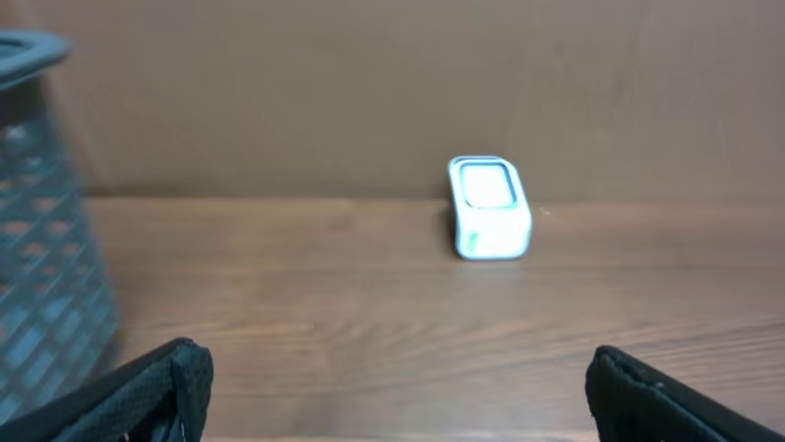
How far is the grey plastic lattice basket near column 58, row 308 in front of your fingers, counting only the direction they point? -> 6.3 in.
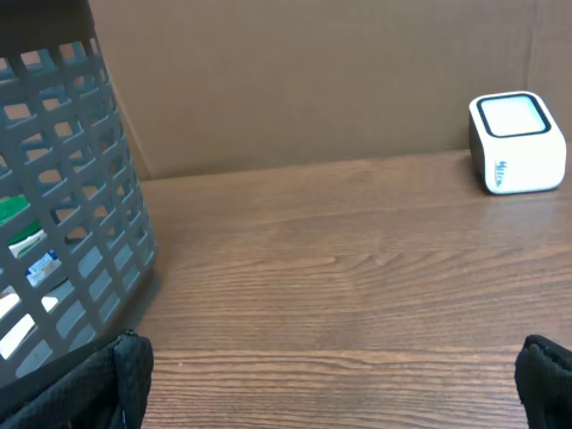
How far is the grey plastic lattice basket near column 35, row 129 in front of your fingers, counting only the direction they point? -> 6.8 in.
